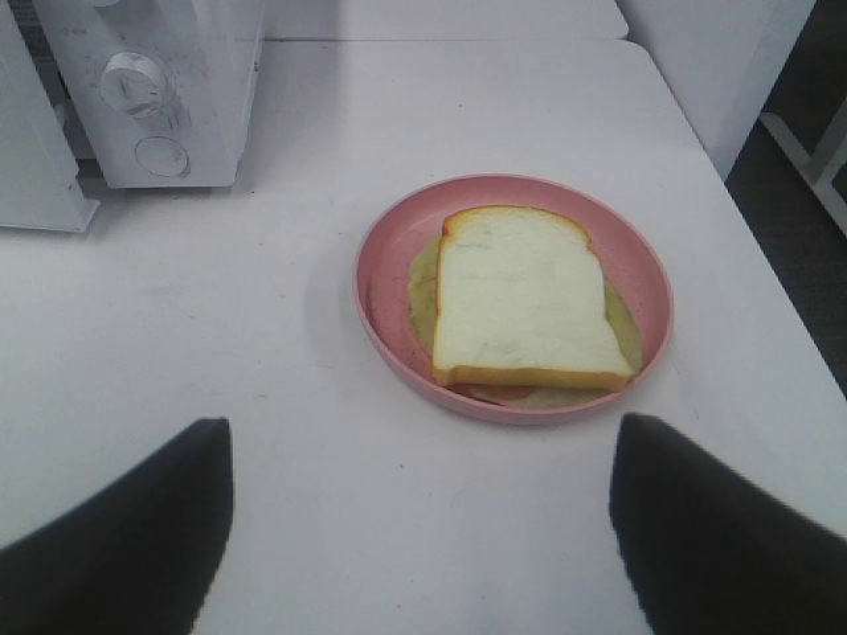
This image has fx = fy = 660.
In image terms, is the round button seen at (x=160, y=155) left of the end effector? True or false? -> true
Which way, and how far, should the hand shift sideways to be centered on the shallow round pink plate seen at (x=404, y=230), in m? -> left: 0.007m
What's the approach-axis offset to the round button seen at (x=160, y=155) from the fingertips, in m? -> 0.384m
